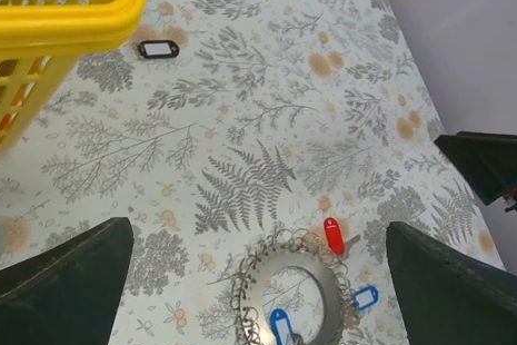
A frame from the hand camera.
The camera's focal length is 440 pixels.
Q1. Must the end effector translate rightward to align with the yellow basket at (x=81, y=11)?
A1. no

Q2. In this image, is the red key at (x=334, y=236) less than 90 cm from the tips of the fingers?
A2. yes

Q3. How far from the camera would you say the black-tagged key at (x=158, y=50) is? Give it in centimetres. Roughly is fine. Digits only.
A3. 49

Q4. how far left or right do the fingers have to go to be in line with the black-tagged key at (x=158, y=50)
Give it in centimetres. Roughly is fine.
A4. 12 to the left

